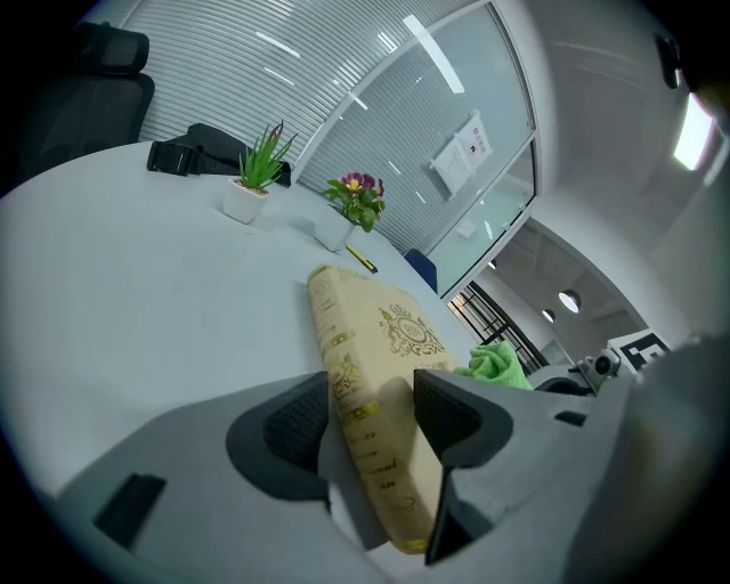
**Question:** Give a pixel on a book, and its distance along the optical axis in inches.
**Answer:** [371, 394], 3.4 inches

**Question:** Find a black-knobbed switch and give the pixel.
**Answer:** No black-knobbed switch in view.

